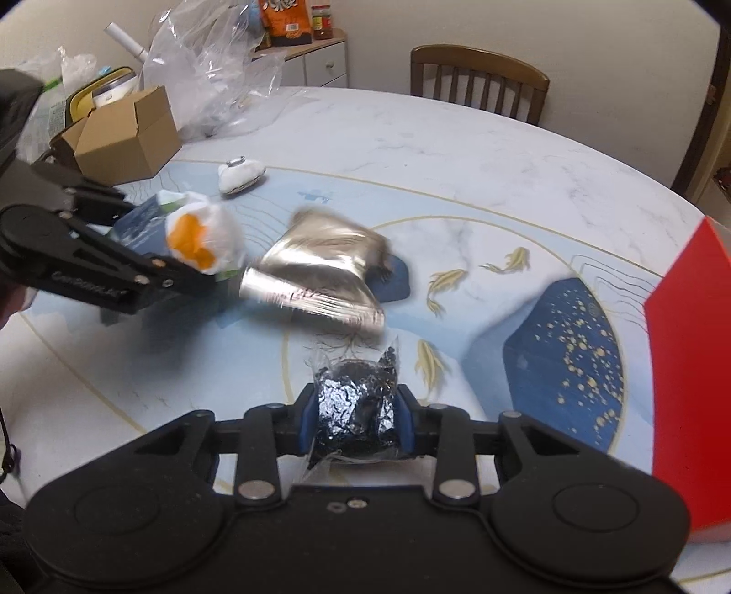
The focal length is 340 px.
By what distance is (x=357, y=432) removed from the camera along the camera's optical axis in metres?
0.13

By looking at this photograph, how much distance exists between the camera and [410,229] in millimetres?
280

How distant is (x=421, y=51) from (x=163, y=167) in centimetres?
89.5

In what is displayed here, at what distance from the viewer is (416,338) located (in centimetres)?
21.6

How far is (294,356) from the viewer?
20.9cm

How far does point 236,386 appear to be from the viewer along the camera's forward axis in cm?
19.7

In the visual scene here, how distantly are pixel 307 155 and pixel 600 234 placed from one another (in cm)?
33.9

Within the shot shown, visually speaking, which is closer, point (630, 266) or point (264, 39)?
point (630, 266)

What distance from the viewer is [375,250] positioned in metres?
0.21

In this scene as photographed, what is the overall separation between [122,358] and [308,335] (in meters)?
0.14

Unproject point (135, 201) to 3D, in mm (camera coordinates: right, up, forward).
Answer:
(-274, 136, 335)

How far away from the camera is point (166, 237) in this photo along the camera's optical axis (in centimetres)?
17.3

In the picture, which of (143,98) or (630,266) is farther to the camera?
(143,98)

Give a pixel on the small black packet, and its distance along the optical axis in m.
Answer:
[354,407], 0.134 m

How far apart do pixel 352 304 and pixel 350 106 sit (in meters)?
0.42

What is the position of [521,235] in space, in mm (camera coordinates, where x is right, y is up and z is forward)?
(146, 70, 277)

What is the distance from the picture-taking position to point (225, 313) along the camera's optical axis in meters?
0.23

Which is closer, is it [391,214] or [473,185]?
[391,214]
